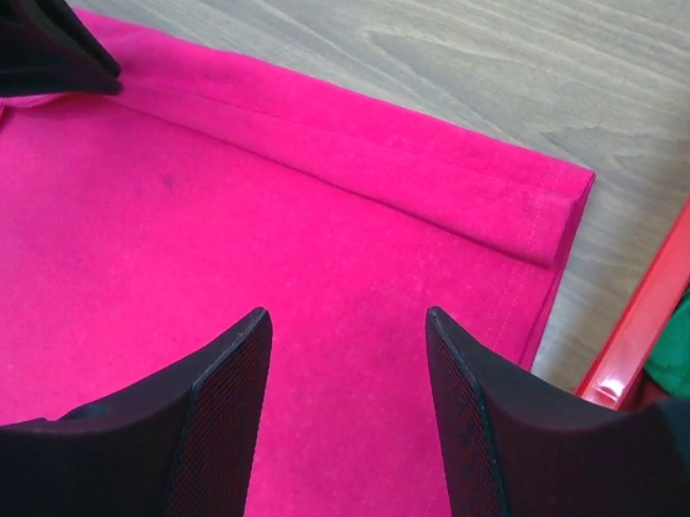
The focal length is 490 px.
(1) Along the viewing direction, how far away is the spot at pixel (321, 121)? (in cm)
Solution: Around 30.9cm
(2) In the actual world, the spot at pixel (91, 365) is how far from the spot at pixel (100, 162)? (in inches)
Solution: Around 5.6in
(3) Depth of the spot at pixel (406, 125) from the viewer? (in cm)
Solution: Around 29.4cm
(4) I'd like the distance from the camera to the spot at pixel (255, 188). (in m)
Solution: Around 0.315m
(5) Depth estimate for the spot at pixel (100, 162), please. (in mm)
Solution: Around 353mm
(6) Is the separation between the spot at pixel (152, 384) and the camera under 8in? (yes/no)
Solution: Yes
